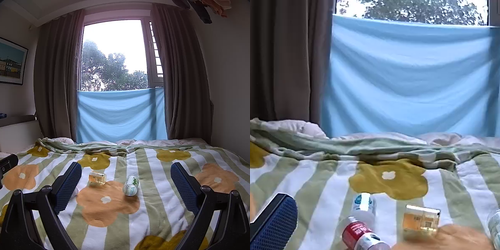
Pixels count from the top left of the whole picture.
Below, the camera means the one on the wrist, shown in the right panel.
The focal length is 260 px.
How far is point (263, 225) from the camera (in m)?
0.08
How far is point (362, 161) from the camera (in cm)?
90.1
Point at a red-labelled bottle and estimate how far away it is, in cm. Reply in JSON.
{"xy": [365, 241], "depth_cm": 43.4}
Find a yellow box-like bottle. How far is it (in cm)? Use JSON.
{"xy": [422, 221], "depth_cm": 54.4}
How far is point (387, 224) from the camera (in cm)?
58.3
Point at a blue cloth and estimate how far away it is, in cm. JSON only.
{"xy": [420, 79], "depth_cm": 135.3}
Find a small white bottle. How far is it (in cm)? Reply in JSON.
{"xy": [365, 204], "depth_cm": 57.4}
